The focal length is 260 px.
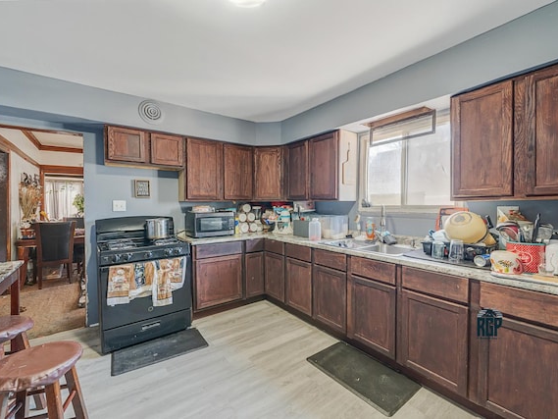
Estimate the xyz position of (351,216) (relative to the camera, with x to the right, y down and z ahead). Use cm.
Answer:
(89, 8, 318)

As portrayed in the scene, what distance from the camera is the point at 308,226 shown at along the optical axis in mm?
2961

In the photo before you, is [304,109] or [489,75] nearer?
[489,75]

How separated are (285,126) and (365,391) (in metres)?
3.06

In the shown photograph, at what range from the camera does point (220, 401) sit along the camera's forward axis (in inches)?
69.8

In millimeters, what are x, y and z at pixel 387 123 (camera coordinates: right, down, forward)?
(1086, -861, 2575)

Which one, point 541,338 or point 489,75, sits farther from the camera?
point 489,75

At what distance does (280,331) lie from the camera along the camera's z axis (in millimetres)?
2700

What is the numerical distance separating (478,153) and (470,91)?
459 mm

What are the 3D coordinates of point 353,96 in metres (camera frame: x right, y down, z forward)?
(0.77, -1.16, 2.66)

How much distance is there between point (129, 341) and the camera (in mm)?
2430

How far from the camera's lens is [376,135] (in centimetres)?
275

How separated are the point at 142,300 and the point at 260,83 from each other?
7.73 ft

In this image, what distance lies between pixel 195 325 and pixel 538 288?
2.86m

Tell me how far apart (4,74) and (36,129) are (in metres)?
0.53

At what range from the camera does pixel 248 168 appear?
3.67 metres

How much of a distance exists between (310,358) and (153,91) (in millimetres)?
2978

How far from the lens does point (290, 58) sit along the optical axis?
2105 millimetres

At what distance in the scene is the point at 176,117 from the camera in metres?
3.07

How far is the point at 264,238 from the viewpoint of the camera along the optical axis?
3399mm

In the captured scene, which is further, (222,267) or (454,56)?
(222,267)

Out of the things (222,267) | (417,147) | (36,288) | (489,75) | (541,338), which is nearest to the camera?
(541,338)

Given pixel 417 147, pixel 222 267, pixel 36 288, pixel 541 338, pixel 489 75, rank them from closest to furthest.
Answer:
pixel 541 338, pixel 489 75, pixel 417 147, pixel 222 267, pixel 36 288
